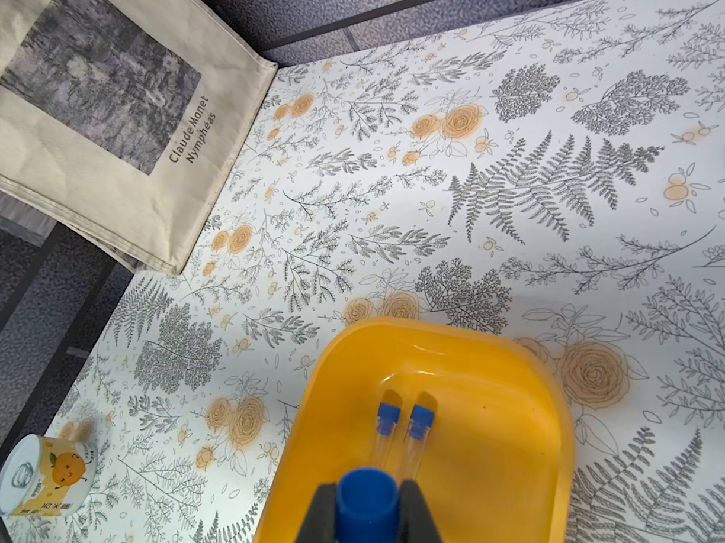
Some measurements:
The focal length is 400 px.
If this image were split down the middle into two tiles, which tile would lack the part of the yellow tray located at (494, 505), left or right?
left
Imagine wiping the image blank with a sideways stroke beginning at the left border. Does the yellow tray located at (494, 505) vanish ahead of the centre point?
no
